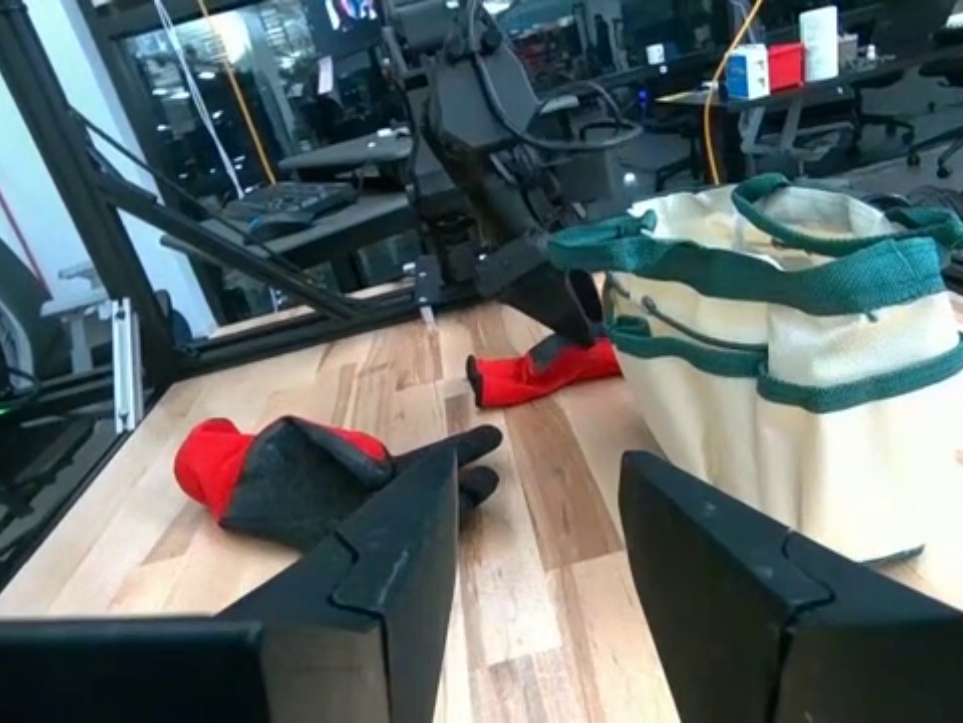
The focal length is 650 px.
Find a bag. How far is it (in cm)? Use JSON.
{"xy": [781, 322], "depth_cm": 23.4}
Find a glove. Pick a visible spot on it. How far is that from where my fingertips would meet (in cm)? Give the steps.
Where the fingertips would meet: at (546, 474), depth ≈ 10.9 cm
Glove: at (558, 364), depth ≈ 50.3 cm
Ahead = object depth - fingertip depth = 50.3 - 10.9 = 39.4 cm
Right of the fingertips ≈ 4.8 cm
Down from the fingertips ≈ -1.8 cm
Straight-line distance = sqrt(ahead^2 + right^2 + down^2) = sqrt(39.4^2 + 4.8^2 + (-1.8)^2) = 39.7 cm
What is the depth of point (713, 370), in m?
0.265
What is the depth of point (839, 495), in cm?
25.2
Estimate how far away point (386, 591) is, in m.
0.062
